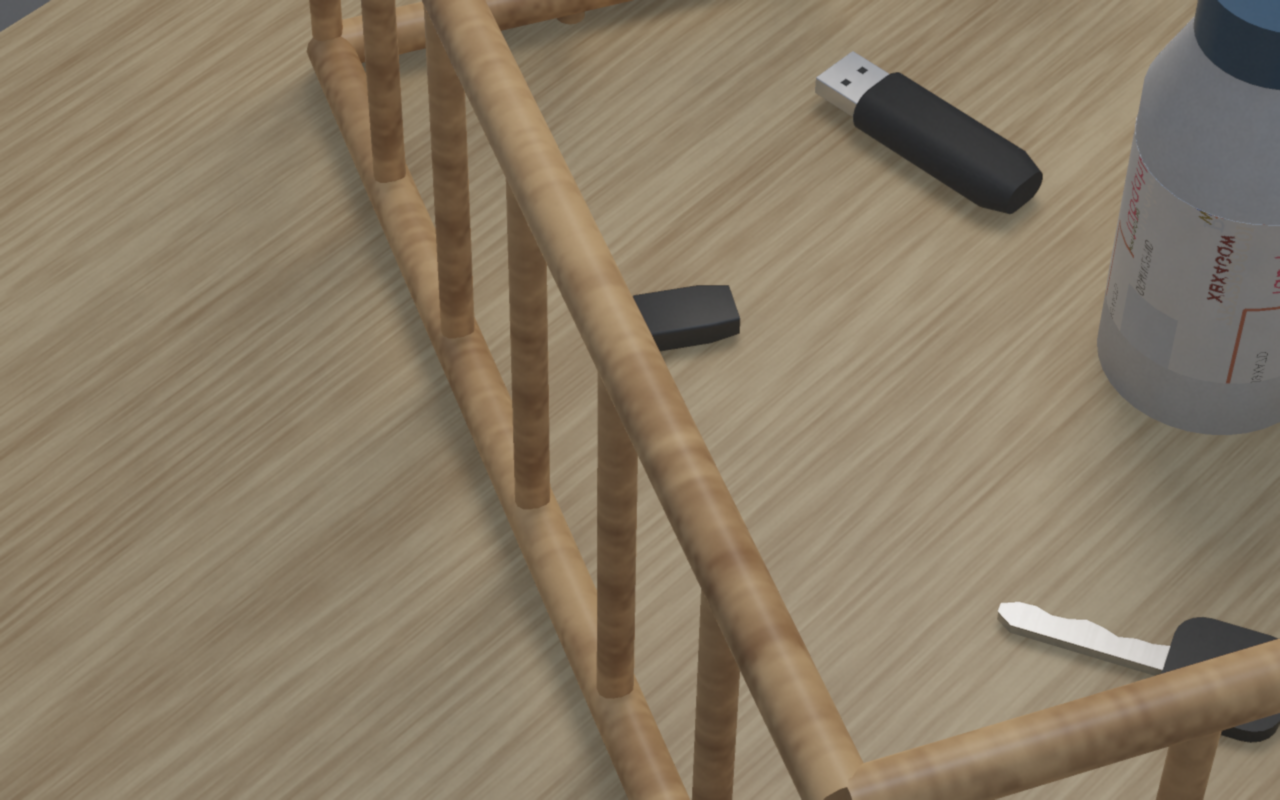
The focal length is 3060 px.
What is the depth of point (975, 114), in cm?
65.0
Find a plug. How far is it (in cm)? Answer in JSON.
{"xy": [932, 134], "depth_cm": 63.2}
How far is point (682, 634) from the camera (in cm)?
55.8
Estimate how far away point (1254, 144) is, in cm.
53.8
